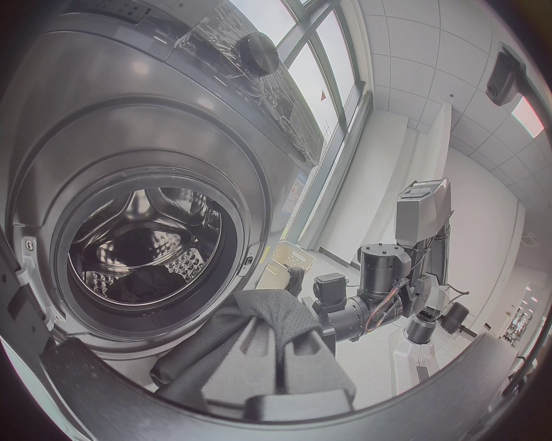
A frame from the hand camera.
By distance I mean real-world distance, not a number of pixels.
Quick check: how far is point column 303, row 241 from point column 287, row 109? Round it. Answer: 2.0 meters
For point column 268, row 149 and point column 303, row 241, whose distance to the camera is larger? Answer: Point column 303, row 241
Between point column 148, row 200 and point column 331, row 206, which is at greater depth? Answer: Point column 331, row 206
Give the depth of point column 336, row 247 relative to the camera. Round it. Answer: 2.2 meters
